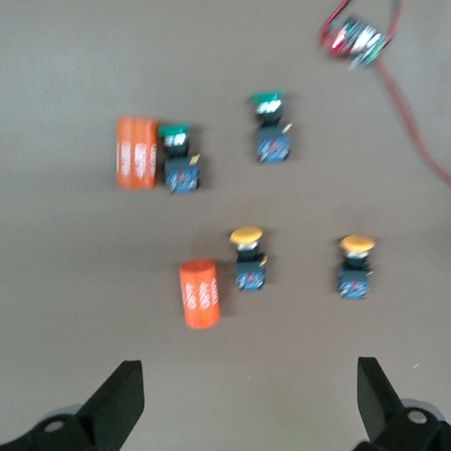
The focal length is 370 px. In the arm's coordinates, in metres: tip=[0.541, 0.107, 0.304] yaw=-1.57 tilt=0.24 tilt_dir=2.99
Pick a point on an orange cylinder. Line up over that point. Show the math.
Orange cylinder: pixel (198, 272)
Where the gripper would land: (276, 197)
Error right in the picture ≈ -0.098 m
Error up in the picture ≈ -0.085 m
Picture right, in the arm's axes = (cos(yaw), sin(yaw)) = (cos(-1.57), sin(-1.57)) = (0.001, -1.000)
Picture up, in the arm's axes = (-sin(yaw), cos(yaw)) = (1.000, 0.001)
Move = error right × picture right + error up × picture up = -0.098 × (0.001, -1.000) + (-0.085) × (1.000, 0.001) = (-0.085, 0.098) m
Target = tip + move = (0.541, 0.107) + (-0.085, 0.098) = (0.456, 0.205) m
Distance to move = √((-0.085)² + 0.098²) = 0.130 m
Lined up before moving (within 0.02 m)? 0.130 ≥ 0.02, so no
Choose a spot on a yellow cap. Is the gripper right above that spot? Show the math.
Yellow cap: pixel (244, 235)
Where the gripper would land: (276, 197)
Error right in the picture ≈ -0.040 m
Error up in the picture ≈ -0.043 m
Picture right, in the arm's axes = (cos(yaw), sin(yaw)) = (cos(-1.57), sin(-1.57)) = (0.001, -1.000)
Picture up, in the arm's axes = (-sin(yaw), cos(yaw)) = (1.000, 0.001)
Move = error right × picture right + error up × picture up = -0.040 × (0.001, -1.000) + (-0.043) × (1.000, 0.001) = (-0.043, 0.040) m
Target = tip + move = (0.541, 0.107) + (-0.043, 0.040) = (0.498, 0.147) m
Distance to move = √((-0.043)² + 0.040²) = 0.059 m
Lined up (within 0.02 m)? 0.059 ≥ 0.02, so no
